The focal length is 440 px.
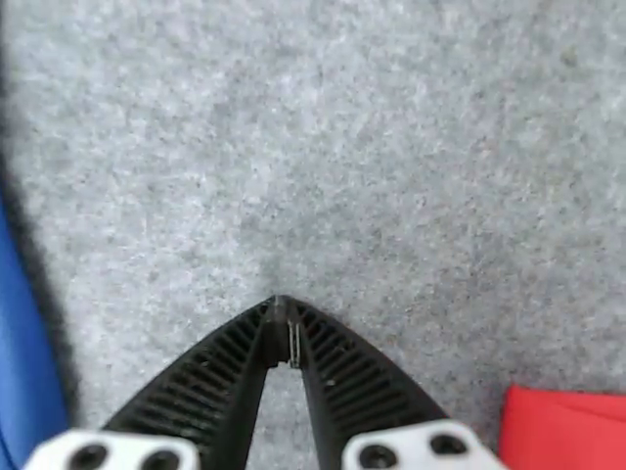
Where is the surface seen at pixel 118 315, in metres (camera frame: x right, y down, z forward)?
(-0.049, 0.023, 0.120)

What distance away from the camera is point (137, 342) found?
0.121 meters

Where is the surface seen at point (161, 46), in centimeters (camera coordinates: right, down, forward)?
(-3.4, -4.4, 10.7)

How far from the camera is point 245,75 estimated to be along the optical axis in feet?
0.357

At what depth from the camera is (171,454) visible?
0.238 ft

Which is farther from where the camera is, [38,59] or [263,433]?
[263,433]

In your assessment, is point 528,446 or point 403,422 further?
point 528,446

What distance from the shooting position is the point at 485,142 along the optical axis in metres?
0.114

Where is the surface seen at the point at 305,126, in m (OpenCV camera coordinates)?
(0.001, -0.026, 0.112)

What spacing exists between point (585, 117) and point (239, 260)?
0.095 metres

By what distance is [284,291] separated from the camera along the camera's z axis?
4.71 inches

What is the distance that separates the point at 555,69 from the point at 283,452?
12.6 cm

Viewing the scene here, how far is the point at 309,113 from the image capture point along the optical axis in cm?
11.1

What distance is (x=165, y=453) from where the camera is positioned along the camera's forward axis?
73 mm

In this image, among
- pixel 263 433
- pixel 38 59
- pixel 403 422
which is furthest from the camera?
pixel 263 433

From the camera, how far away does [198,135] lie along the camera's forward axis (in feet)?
0.365

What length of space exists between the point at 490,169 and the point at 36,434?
0.133 m

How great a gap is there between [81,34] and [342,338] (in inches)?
3.74

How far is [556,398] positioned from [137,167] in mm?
124

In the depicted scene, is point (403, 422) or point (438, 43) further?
point (438, 43)

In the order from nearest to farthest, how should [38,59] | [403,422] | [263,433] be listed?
[403,422], [38,59], [263,433]

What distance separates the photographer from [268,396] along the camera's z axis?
126 mm

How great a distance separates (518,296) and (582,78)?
0.058 metres
